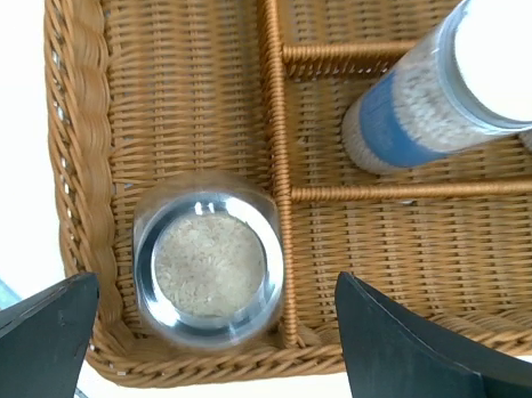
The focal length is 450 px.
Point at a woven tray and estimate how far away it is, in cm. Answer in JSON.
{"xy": [225, 63], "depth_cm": 31.0}
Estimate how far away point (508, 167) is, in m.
0.322
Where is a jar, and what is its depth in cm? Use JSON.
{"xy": [483, 80], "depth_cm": 16.7}
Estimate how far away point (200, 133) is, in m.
0.309
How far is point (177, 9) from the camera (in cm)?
30.6
